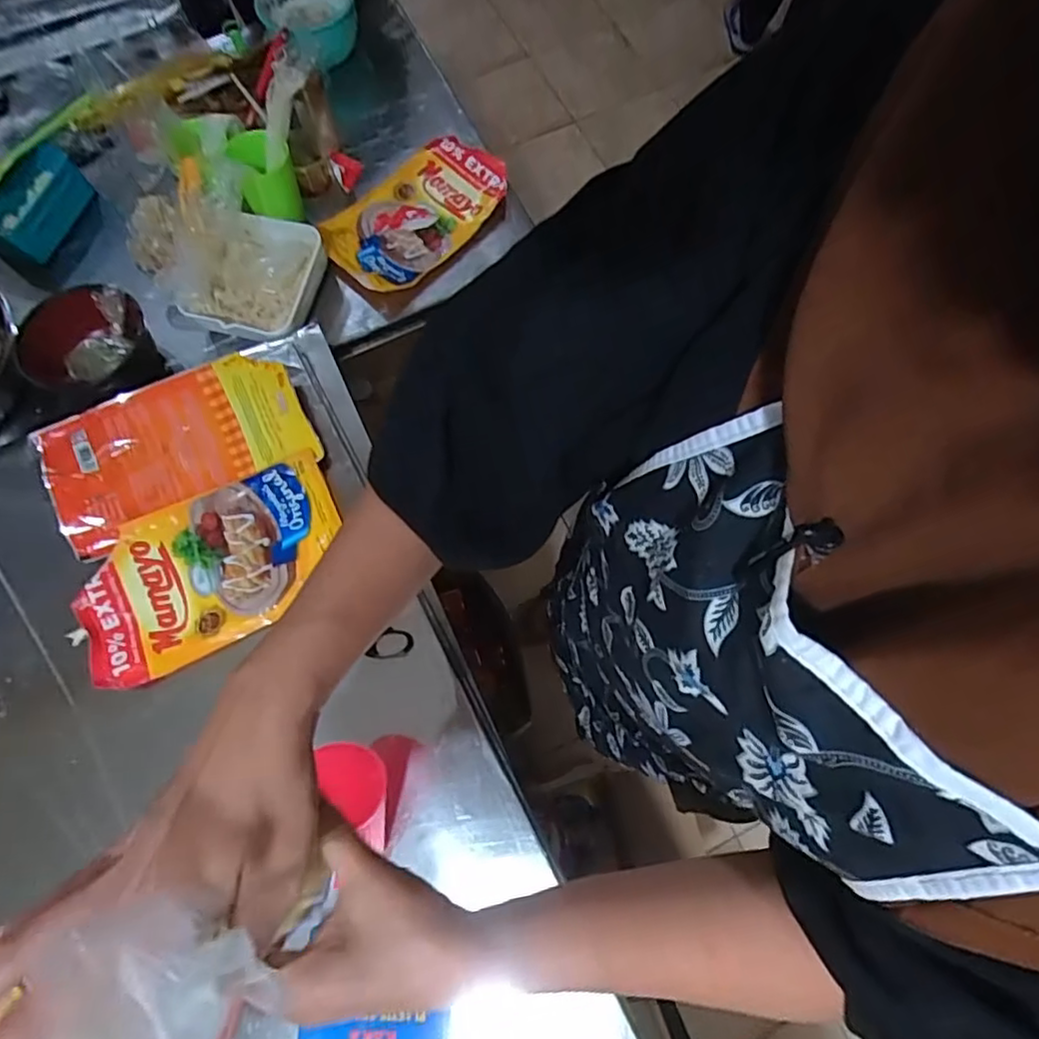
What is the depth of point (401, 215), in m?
0.794
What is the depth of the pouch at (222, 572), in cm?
59.7
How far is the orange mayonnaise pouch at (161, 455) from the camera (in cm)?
62.8
